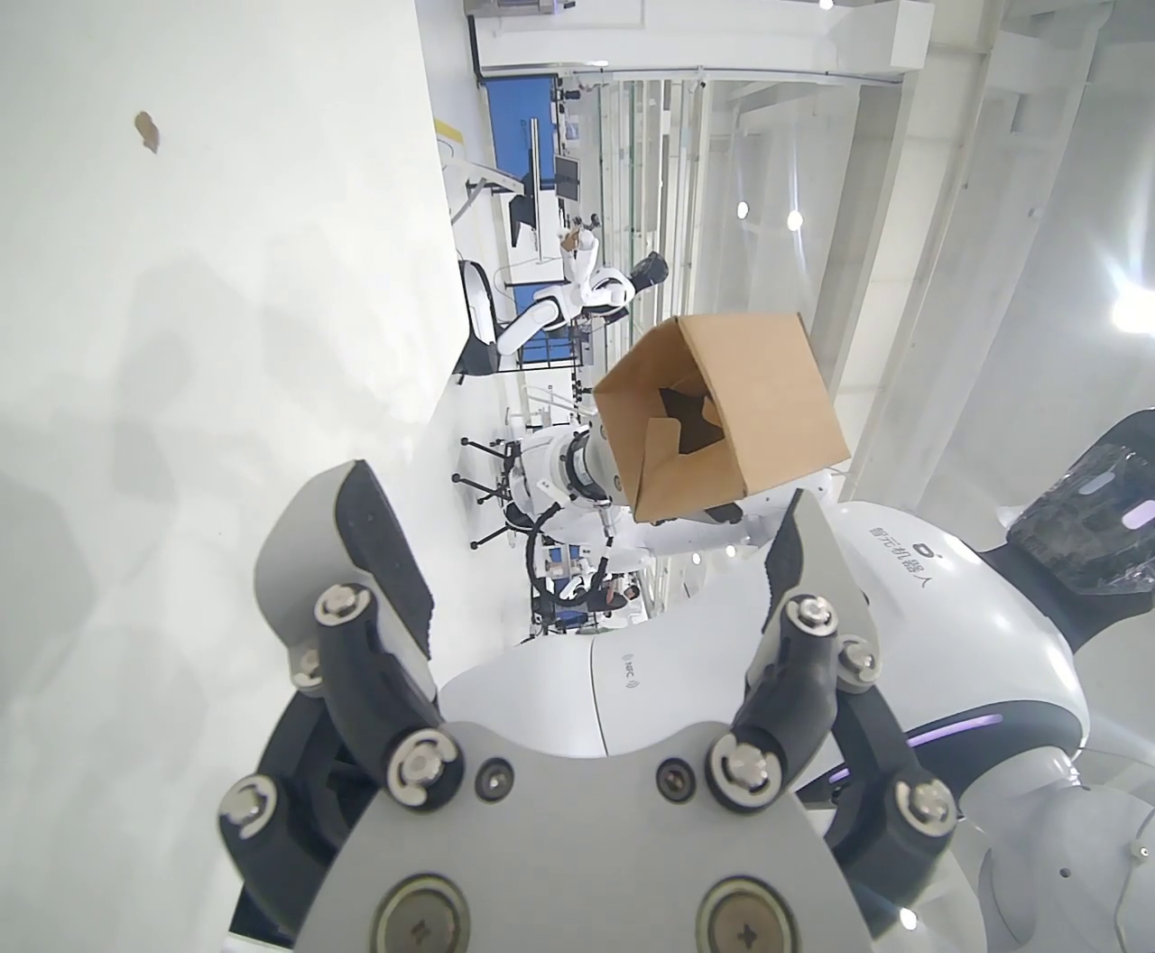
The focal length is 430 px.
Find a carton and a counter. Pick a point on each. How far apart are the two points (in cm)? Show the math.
Carton: at (765, 397), depth ≈ 18.7 cm
Counter: at (226, 269), depth ≈ 18.0 cm
Gap across the image ≈ 24.3 cm
Depth gap = 18.7 - 18.0 = 0.7 cm
Total distance = √(gap across the image² + depth gap²) = √(24.3² + 0.7²) = 24.3 cm
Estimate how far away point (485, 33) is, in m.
3.93
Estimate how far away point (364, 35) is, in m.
0.34
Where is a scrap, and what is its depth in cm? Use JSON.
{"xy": [145, 131], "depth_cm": 13.8}
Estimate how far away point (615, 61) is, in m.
4.03
